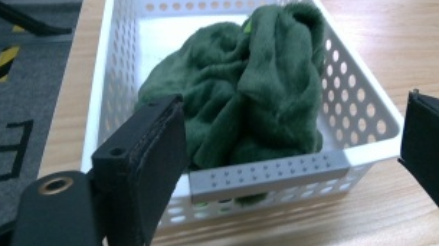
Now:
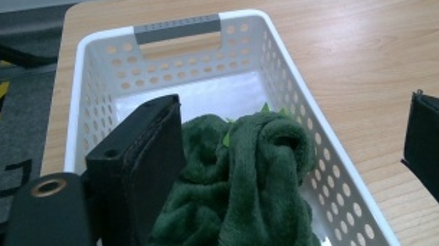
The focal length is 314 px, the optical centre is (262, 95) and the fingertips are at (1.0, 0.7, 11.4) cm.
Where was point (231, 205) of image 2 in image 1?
[251, 57]
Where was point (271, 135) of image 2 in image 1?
[291, 9]
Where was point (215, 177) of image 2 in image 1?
[234, 57]
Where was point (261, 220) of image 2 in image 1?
[276, 75]
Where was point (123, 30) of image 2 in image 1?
out of view
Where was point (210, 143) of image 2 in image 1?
[231, 35]
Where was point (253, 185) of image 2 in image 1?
[272, 46]
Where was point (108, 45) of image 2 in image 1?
out of view
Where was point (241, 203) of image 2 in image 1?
[261, 55]
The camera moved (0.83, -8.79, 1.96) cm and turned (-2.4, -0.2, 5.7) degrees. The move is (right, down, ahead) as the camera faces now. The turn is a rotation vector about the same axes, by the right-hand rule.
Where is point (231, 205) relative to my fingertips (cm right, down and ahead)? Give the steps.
Same point in image 1: (251, 57)
Lens distortion: small
With the camera's turn undone = (251, 57) rotated by (2.4, 0.2, -5.7) degrees = (248, 45)
Parallax in y = 45 - 205 = -160 px
Pixels from centre = 45 - 95 = -50 px
Depth = (focal length * move down - pixels from centre * move ahead) / parallax = (314 * (-8.79) - (-50) * 1.96) / (-160) = (-2760.06 - (-98)) / (-160) = -2662.06 / (-160) = 16.6 cm
Right of the camera = (x - centre x) * depth / focal length = (231 - 262) * 16.6 / 314 = -1.6 cm
Down from the camera = (y - centre y) * depth / focal length = (205 - 95) * 16.6 / 314 = 5.8 cm
Offset = (right, down, depth) - fingertips = (-1.6, 5.8, 16.6) - (1.0, 0.7, 11.4) = (-2.6, 5.1, 5.2) cm
Would the fingertips close on that exact spot? no
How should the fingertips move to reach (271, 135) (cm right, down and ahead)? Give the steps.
Same point in image 1: (291, 9)
Lens distortion: small
With the camera's turn undone = (291, 9) rotated by (2.4, 0.2, -5.7) degrees = (283, -8)
Parallax in y = -8 - 135 = -143 px
Pixels from centre = -8 - 95 = -103 px
Depth = (focal length * move down - pixels from centre * move ahead) / parallax = (314 * (-8.79) - (-103) * 1.96) / (-143) = (-2760.06 - (-201.88)) / (-143) = -2558.18 / (-143) = 17.9 cm
Right of the camera = (x - centre x) * depth / focal length = (271 - 262) * 17.9 / 314 = 0.5 cm
Down from the camera = (y - centre y) * depth / focal length = (135 - 95) * 17.9 / 314 = 2.3 cm
Offset = (right, down, depth) - fingertips = (0.5, 2.3, 17.9) - (1.0, 0.7, 11.4) = (-0.5, 1.6, 6.5) cm
Would the fingertips close on that exact spot? no
